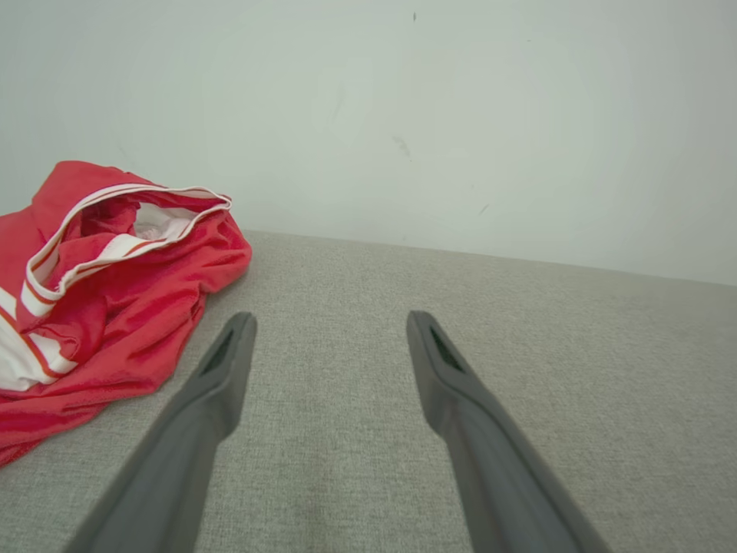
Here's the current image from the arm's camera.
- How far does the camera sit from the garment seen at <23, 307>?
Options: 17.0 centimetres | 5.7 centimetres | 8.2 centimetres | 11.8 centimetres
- 17.0 centimetres
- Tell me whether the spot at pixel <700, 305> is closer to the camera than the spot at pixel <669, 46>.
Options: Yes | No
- Yes
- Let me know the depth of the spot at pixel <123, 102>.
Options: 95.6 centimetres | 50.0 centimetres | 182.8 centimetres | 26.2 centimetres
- 50.0 centimetres
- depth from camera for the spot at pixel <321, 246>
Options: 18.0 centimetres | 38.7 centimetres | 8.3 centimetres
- 38.7 centimetres
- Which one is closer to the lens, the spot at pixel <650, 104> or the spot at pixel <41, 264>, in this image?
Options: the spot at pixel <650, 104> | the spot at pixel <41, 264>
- the spot at pixel <41, 264>
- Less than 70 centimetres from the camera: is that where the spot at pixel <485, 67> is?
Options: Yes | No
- Yes
